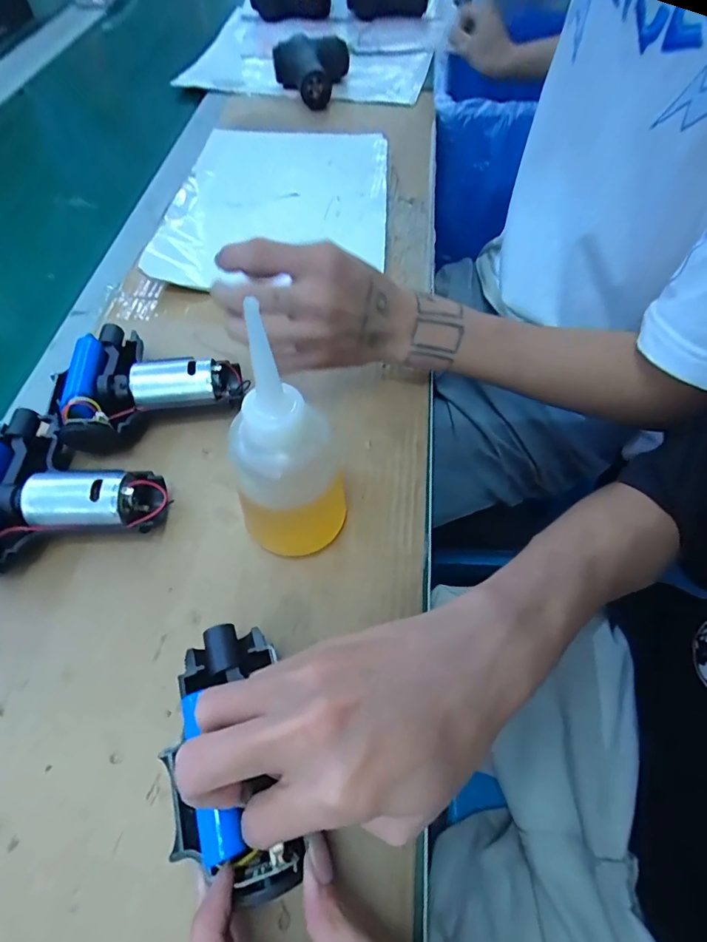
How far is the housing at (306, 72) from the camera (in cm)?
60.5
